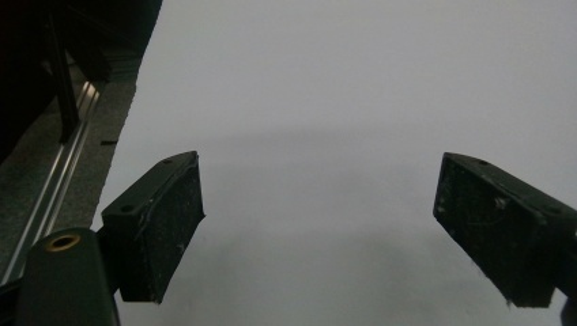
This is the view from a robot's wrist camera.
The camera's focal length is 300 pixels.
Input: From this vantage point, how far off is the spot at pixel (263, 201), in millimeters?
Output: around 149 millimeters
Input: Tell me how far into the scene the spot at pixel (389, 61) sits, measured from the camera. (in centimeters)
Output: around 20.5 centimeters
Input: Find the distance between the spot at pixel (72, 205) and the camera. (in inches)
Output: around 43.0 inches
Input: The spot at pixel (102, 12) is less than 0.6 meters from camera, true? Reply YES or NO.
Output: NO
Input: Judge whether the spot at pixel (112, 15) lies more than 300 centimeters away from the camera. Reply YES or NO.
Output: NO
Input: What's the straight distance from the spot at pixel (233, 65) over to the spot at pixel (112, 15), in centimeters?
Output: around 127.6 centimeters
